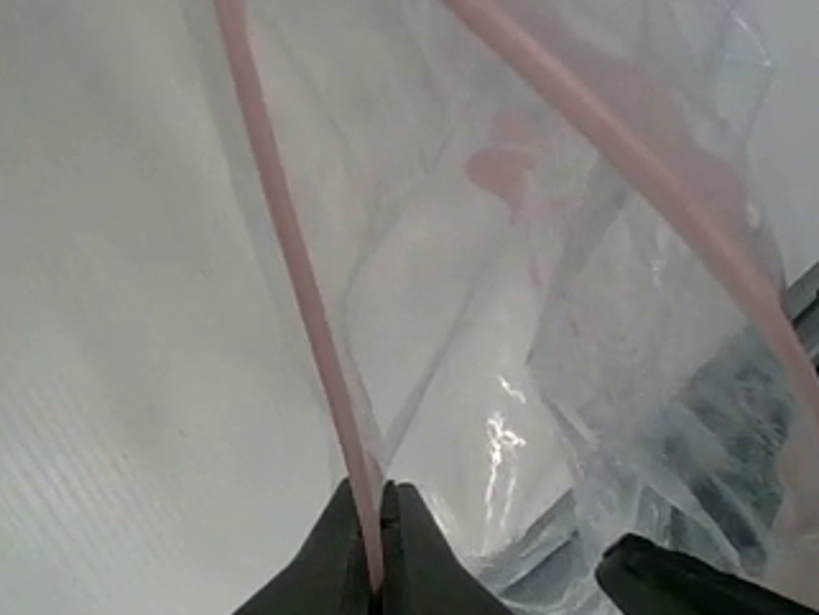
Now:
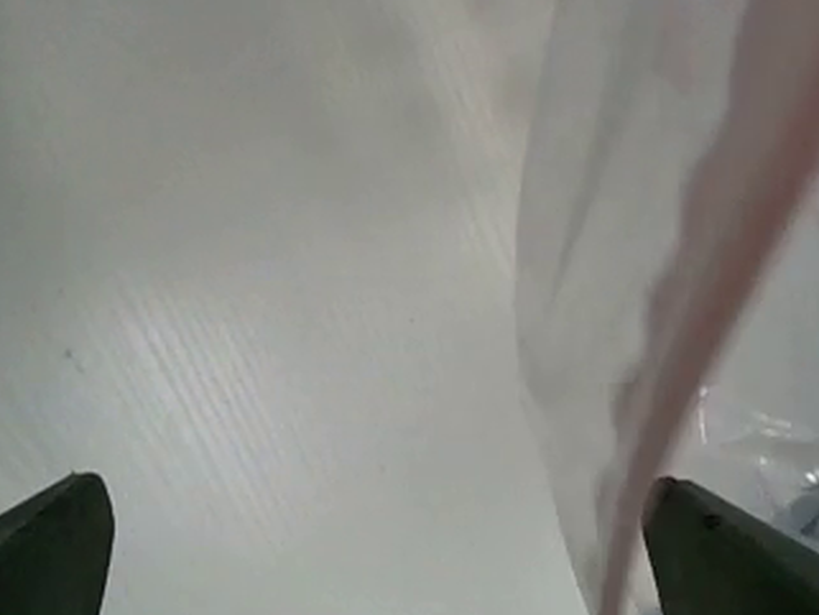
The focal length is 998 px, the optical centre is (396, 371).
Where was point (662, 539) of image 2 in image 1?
on the gripper
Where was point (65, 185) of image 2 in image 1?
out of view
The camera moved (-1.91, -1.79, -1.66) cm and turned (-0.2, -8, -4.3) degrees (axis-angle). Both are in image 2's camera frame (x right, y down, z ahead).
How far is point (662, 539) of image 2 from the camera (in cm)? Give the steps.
In image 1: it moves with the camera, so can't triangulate
Depth: about 14.4 cm
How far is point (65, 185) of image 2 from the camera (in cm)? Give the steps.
In image 1: out of view, so can't triangulate
Depth: about 26.8 cm
